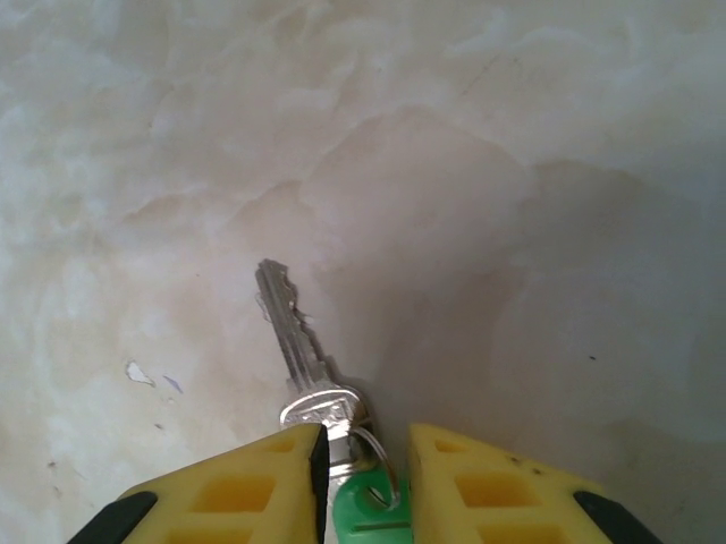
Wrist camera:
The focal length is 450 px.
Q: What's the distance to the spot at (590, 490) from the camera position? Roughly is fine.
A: Approx. 0.06 metres
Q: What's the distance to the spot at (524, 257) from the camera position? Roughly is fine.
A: Approx. 0.09 metres
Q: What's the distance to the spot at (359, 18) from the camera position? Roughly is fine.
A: Approx. 0.10 metres
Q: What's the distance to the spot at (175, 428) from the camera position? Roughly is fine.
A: Approx. 0.12 metres
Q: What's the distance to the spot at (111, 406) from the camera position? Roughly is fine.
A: Approx. 0.13 metres
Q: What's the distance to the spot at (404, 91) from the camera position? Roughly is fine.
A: Approx. 0.09 metres
